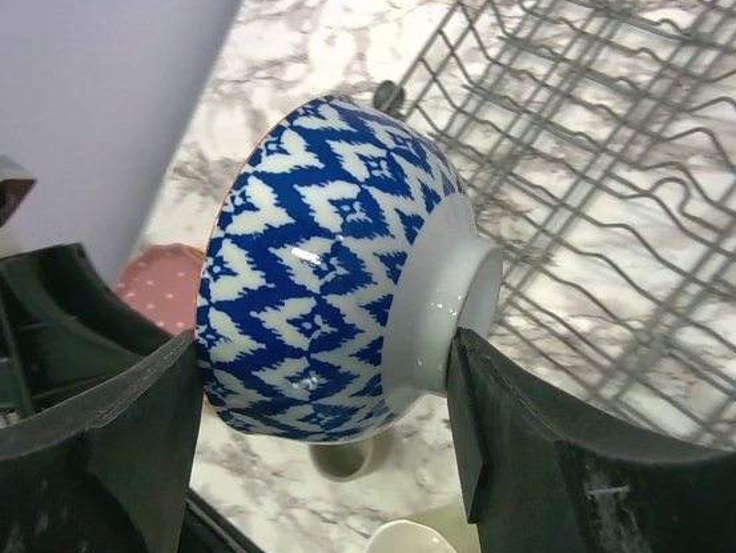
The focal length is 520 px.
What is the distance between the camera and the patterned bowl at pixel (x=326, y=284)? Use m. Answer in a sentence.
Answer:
The camera is separated from the patterned bowl at pixel (x=326, y=284) by 0.121 meters.
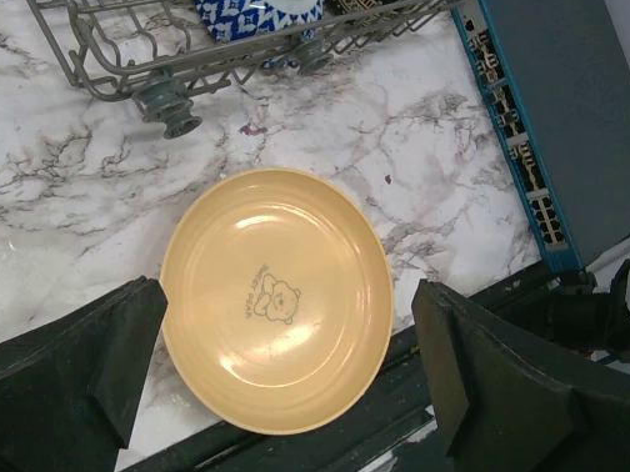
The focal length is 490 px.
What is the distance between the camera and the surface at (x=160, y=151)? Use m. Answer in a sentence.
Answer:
The camera is separated from the surface at (x=160, y=151) by 0.365 meters.
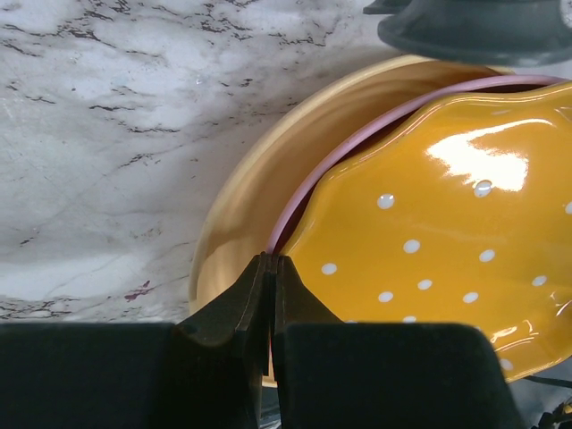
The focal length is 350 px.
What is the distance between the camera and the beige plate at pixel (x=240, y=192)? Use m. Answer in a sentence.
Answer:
The camera is separated from the beige plate at pixel (x=240, y=192) by 0.144 meters.
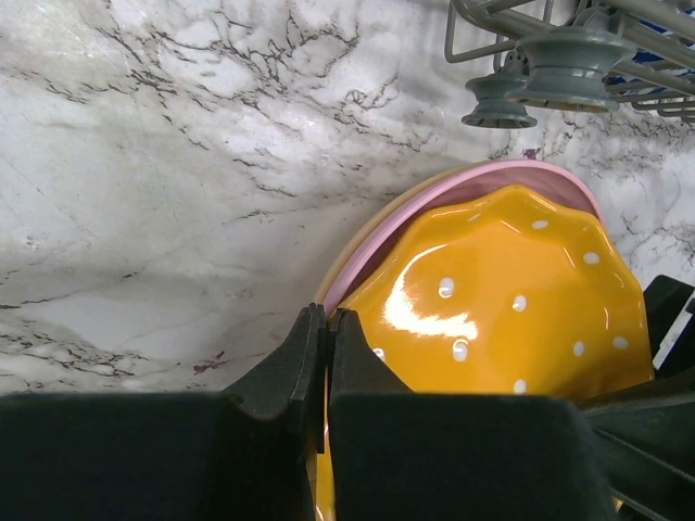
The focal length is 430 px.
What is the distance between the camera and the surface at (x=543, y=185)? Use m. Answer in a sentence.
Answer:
The camera is separated from the surface at (x=543, y=185) by 0.200 meters.
